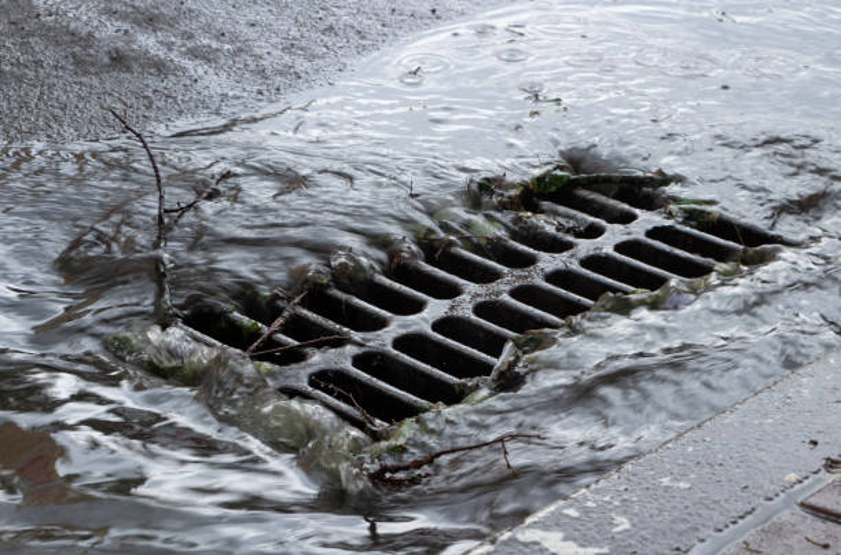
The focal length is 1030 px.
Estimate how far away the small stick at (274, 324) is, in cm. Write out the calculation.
Edge pixels: (306, 289), (248, 355)
Physical span: about 26.4 cm
Span in the image = sqrt((306 - 248)^2 + (355 - 289)^2) = 88 px
Depth = focal length * physical span / span in the image = 1030 * 26.4 / 88 = 309.0 cm
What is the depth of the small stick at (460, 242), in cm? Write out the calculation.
Edge pixels: (417, 239), (498, 241)
Physical span: about 29.2 cm
Span in the image = sqrt((498 - 417)^2 + (241 - 239)^2) = 81 px
Depth = focal length * physical span / span in the image = 1030 * 29.2 / 81 = 371.3 cm
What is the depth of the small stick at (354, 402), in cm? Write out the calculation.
Edge pixels: (316, 378), (379, 428)
Physical span: about 21.4 cm
Span in the image = sqrt((379 - 316)^2 + (428 - 378)^2) = 80 px
Depth = focal length * physical span / span in the image = 1030 * 21.4 / 80 = 275.5 cm
